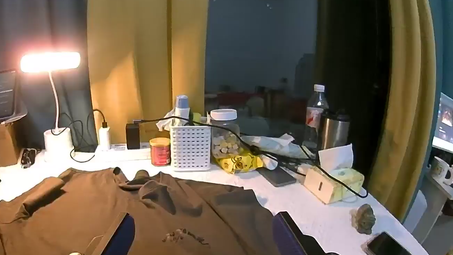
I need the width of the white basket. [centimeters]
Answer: 9.1
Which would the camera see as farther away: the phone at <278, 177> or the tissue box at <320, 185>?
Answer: phone
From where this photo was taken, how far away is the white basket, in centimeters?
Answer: 48.9
